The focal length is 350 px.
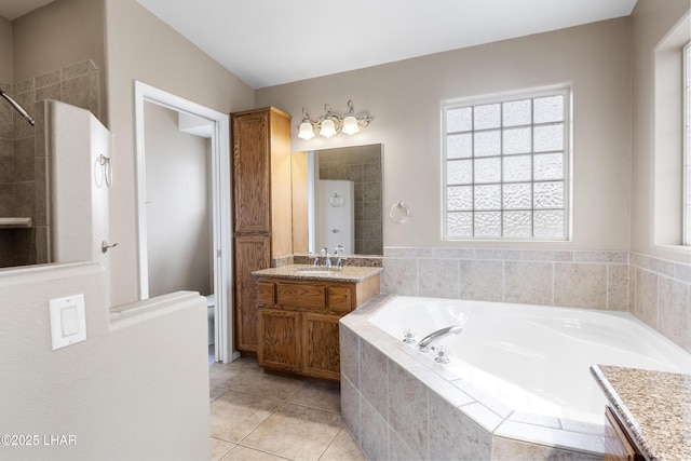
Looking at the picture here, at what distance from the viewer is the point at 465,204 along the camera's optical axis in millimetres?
2816

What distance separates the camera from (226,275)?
313 cm

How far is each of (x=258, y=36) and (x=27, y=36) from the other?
1595mm

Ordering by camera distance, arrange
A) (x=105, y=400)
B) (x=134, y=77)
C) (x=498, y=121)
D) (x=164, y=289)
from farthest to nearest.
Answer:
(x=164, y=289), (x=498, y=121), (x=134, y=77), (x=105, y=400)

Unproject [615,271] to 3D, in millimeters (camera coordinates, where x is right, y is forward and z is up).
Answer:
(1839, 2355, -279)

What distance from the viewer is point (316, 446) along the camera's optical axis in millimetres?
1936

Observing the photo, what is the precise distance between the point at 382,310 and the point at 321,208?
3.91 feet

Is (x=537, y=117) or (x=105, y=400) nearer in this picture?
(x=105, y=400)

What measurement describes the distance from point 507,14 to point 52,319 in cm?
285

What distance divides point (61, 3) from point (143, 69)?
66 cm

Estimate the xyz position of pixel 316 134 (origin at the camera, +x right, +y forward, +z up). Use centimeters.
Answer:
(-26, 318, 88)

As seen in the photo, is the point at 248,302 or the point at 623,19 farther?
the point at 248,302

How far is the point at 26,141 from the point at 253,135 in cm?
155

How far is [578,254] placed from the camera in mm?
2432

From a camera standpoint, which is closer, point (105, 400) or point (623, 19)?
point (105, 400)

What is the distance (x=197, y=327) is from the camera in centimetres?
128

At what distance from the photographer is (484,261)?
2652 mm

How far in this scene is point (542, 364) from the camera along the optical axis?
2137 millimetres

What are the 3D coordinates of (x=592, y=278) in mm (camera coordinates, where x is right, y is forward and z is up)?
(1714, 2406, -330)

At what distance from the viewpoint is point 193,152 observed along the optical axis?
449 cm

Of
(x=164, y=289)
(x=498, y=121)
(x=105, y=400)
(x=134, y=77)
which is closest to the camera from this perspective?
(x=105, y=400)

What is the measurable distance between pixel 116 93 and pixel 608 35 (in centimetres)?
321

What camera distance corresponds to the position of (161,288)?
13.3 feet
